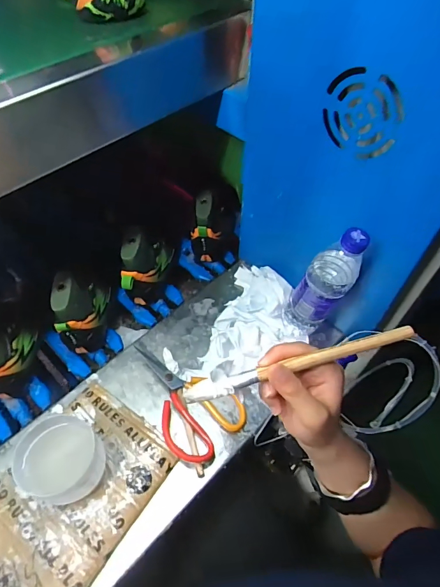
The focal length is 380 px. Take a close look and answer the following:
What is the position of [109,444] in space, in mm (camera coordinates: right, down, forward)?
(-153, 209, 527)

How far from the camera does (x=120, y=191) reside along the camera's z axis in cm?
79.6

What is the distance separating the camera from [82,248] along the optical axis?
0.80m

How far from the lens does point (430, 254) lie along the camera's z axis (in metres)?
0.49

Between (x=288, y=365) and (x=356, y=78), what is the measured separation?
295 mm

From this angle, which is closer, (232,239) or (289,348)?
(289,348)

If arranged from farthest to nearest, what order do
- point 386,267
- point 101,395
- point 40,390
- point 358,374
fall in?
point 358,374 > point 40,390 > point 101,395 > point 386,267

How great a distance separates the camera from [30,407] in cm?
60.0

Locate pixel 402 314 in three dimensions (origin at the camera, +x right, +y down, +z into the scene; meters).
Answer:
(0.285, 0.032, 0.594)

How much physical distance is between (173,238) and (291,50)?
17.63 inches

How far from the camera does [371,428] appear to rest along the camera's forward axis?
0.57m

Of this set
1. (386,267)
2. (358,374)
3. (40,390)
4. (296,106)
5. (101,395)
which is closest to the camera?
(296,106)

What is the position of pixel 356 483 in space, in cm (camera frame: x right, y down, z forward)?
(12.9, 18.1, 36.2)

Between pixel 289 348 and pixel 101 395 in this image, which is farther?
pixel 101 395

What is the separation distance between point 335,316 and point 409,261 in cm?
20.8

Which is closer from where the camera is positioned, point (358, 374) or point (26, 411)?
point (26, 411)

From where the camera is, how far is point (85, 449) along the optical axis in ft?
1.50

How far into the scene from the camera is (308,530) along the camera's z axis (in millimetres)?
735

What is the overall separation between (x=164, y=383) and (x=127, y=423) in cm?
7.6

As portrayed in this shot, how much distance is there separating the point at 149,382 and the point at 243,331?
0.551 ft

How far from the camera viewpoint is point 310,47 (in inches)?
15.83

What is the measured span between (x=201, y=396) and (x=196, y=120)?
0.60 m

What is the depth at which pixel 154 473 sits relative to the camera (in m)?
0.51
